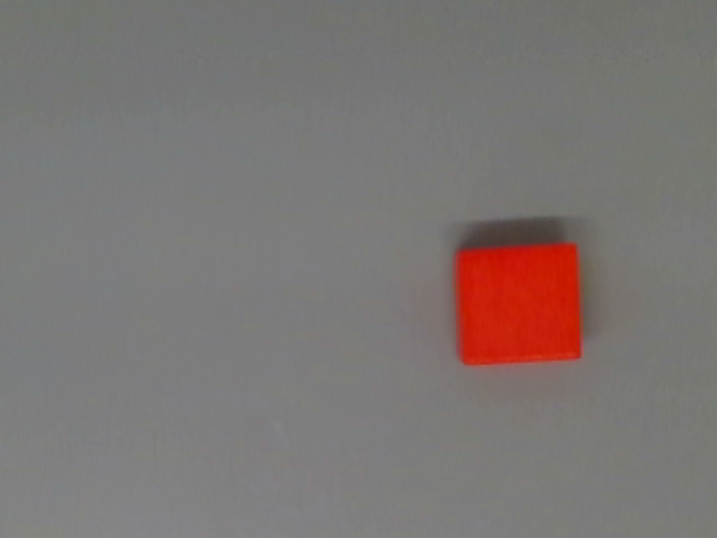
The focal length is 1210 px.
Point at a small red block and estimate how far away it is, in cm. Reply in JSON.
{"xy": [516, 303], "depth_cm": 45.7}
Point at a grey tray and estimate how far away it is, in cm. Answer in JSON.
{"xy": [38, 353], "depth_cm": 48.5}
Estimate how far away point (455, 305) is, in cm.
47.7
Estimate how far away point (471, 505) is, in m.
0.481
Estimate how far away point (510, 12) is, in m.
0.469
